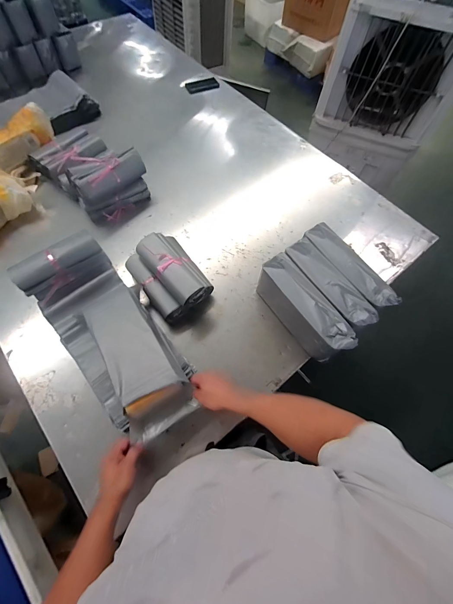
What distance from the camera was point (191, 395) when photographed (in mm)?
690

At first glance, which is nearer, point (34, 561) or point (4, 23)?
point (34, 561)

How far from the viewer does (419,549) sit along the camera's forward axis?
19.0 centimetres

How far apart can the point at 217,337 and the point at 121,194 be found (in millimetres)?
617

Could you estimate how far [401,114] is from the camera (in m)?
1.618

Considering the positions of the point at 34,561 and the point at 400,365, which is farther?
the point at 400,365

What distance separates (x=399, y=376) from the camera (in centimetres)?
184.8

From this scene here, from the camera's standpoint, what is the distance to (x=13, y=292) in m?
1.028

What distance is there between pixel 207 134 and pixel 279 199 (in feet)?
1.565

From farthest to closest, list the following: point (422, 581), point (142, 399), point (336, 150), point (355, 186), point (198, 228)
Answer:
point (336, 150) → point (355, 186) → point (198, 228) → point (142, 399) → point (422, 581)

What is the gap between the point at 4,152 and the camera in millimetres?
998

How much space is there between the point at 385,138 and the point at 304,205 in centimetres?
117.0

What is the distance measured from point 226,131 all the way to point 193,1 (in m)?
1.336

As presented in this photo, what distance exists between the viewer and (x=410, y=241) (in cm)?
100.6

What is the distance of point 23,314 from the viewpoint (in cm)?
107.6

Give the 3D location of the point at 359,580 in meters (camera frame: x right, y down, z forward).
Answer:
(0.087, 0.183, 0.180)

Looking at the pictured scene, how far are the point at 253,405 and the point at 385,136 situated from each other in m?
1.958

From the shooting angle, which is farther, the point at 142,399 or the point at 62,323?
the point at 62,323

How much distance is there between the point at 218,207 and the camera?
107.9cm

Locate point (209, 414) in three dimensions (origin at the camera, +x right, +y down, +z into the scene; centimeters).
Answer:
(-4.4, 29.7, 72.7)

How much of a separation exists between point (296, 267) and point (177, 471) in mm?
573

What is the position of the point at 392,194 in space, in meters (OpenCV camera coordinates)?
(1.220, -0.794, 2.016)

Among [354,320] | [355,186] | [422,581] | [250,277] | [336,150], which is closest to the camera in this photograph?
[422,581]
